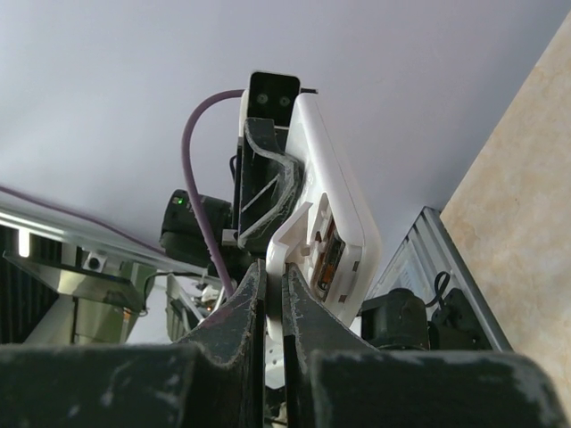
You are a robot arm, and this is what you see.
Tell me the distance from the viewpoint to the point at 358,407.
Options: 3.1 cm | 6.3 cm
3.1 cm
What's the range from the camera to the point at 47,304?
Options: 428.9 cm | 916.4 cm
428.9 cm
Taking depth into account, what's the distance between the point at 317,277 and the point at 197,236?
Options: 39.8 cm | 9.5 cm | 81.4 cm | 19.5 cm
19.5 cm
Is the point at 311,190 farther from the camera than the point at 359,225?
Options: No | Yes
Yes
